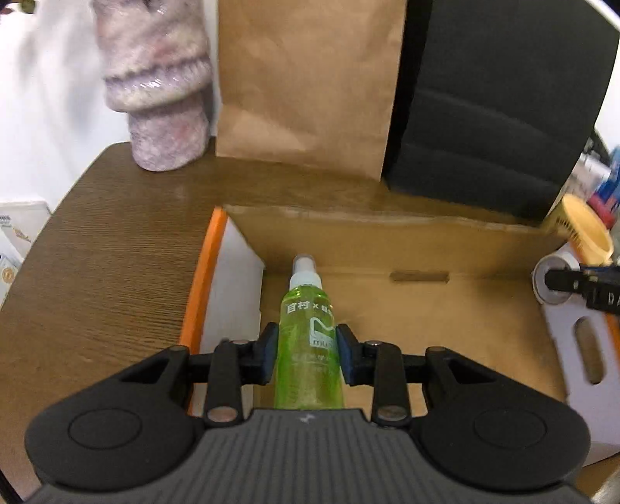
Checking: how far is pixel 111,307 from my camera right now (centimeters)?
It's roughly 20.6cm from the lens.

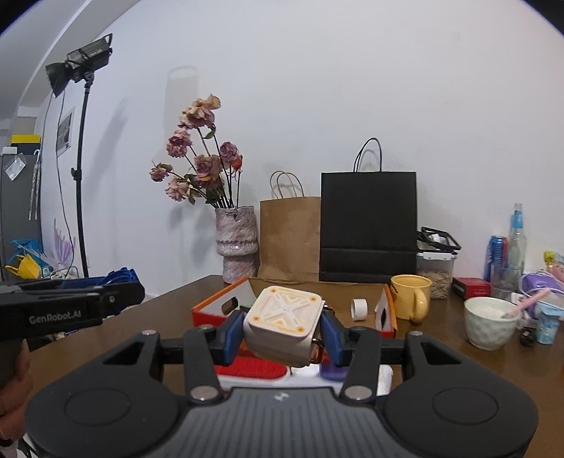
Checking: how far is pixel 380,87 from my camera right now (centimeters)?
It's roughly 64.2cm from the lens.

